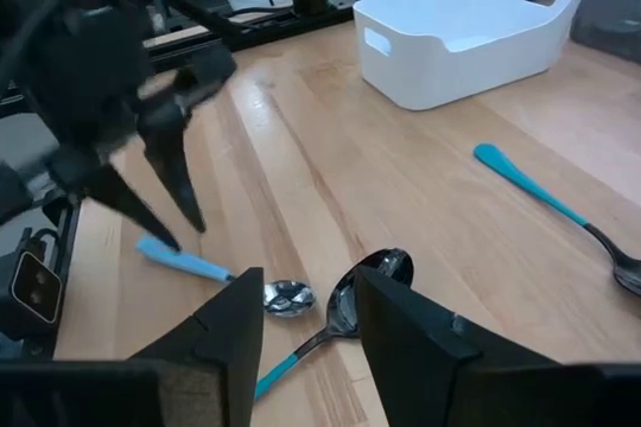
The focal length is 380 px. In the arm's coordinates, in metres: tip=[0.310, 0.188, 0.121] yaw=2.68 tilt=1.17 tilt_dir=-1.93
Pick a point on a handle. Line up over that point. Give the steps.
Handle: at (489, 154)
Going straight down, the gripper lands at: (347, 426)
Gap right in the image ≈ 0.149 m
Gap up in the image ≈ 0.207 m
Image right, in the arm's axes = (cos(yaw), sin(yaw)) = (cos(2.68), sin(2.68)) = (-0.895, 0.445)
Image up, in the arm's axes = (-sin(yaw), cos(yaw)) = (-0.445, -0.895)
Move = gap right · image right + gap up · image up = 0.149 · (-0.895, 0.445) + 0.207 · (-0.445, -0.895) = (-0.225, -0.119) m
New position = tip + move = (0.310, 0.188) + (-0.225, -0.119) = (0.085, 0.069) m
Distance to move = √((-0.225)² + (-0.119)²) = 0.255 m
Lined up before the move (within 0.02 m)? 0.255 ≥ 0.02, so no
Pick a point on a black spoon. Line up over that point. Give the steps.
Black spoon: at (389, 260)
Going straight down, the gripper lands at: (347, 426)
Gap right in the image ≈ 0.040 m
Gap up in the image ≈ 0.084 m
Image right, in the arm's axes = (cos(yaw), sin(yaw)) = (cos(2.68), sin(2.68)) = (-0.895, 0.445)
Image up, in the arm's axes = (-sin(yaw), cos(yaw)) = (-0.445, -0.895)
Move = gap right · image right + gap up · image up = 0.040 · (-0.895, 0.445) + 0.084 · (-0.445, -0.895) = (-0.073, -0.057) m
New position = tip + move = (0.310, 0.188) + (-0.073, -0.057) = (0.237, 0.131) m
Distance to move = √((-0.073)² + (-0.057)²) = 0.093 m
Lined up before the move (within 0.02 m)? 0.093 ≥ 0.02, so no
